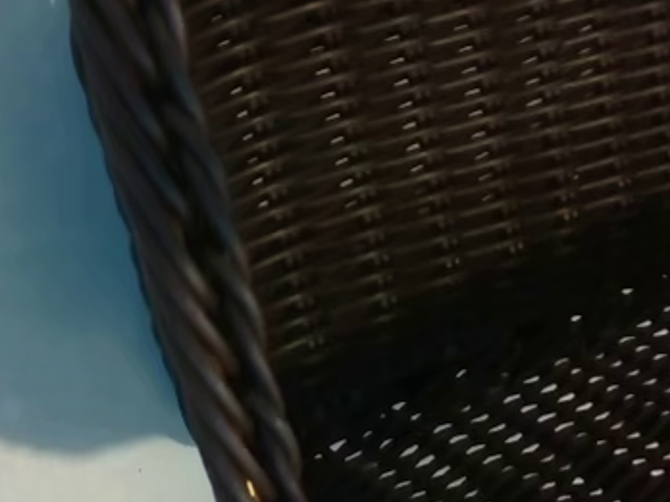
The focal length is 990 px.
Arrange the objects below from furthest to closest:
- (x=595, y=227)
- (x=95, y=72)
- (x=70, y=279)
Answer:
1. (x=595, y=227)
2. (x=70, y=279)
3. (x=95, y=72)

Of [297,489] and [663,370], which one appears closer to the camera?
[297,489]

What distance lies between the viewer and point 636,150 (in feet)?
0.92

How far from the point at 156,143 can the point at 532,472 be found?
0.13m

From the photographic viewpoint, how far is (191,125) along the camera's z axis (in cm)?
14.0

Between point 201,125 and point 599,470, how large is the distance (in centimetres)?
13.1

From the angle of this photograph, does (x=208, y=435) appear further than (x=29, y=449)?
No

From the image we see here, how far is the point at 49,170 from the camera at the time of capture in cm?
20.2

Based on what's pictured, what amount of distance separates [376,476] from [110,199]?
0.286ft

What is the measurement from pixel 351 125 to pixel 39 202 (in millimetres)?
74

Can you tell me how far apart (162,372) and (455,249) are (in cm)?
8.0

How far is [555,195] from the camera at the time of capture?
26.7 centimetres

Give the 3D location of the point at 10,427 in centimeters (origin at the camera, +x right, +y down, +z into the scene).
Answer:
(-7.0, 3.8, 20.8)

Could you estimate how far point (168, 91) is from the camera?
0.14 meters

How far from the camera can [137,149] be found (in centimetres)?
14.0

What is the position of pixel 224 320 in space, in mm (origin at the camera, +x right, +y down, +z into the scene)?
(-17, 10, 147)

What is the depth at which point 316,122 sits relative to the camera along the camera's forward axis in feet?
0.75

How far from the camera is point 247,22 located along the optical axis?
8.44 inches

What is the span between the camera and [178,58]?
0.14 m

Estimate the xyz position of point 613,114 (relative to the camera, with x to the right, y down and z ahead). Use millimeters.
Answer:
(73, -36, 273)

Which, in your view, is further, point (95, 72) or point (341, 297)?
point (341, 297)

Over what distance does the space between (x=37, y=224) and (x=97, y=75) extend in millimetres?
72

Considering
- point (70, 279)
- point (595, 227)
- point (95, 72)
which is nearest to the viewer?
point (95, 72)
